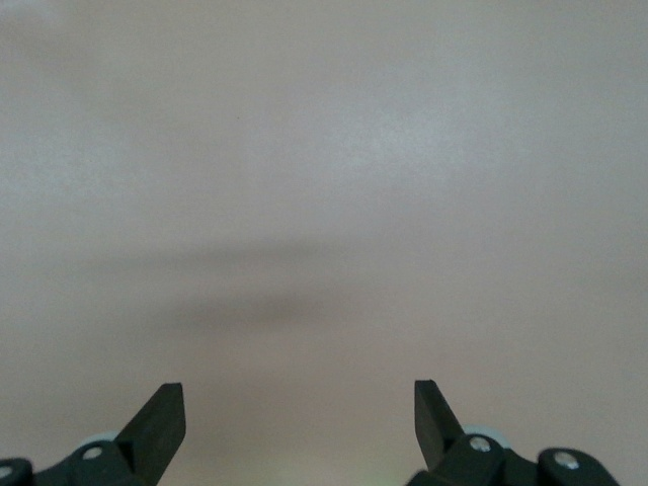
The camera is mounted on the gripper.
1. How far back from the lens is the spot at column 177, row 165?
60.9 centimetres.
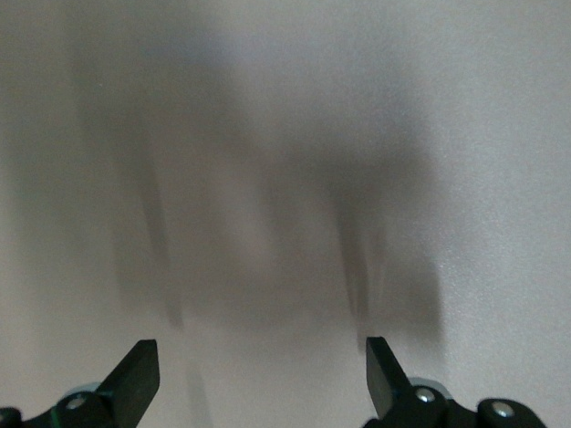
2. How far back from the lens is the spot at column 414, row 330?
15.2 centimetres.
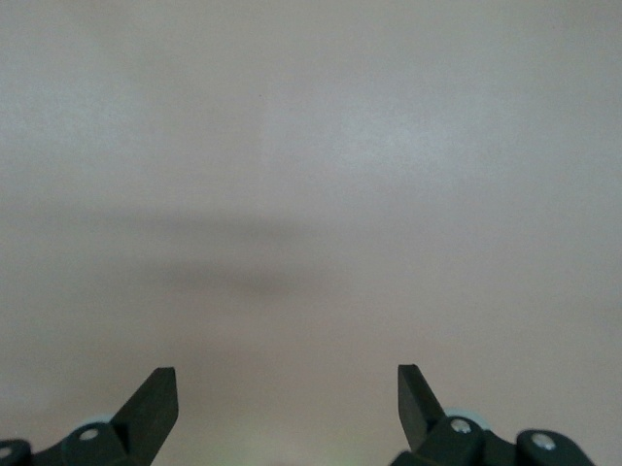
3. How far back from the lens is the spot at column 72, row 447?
9.9 centimetres.
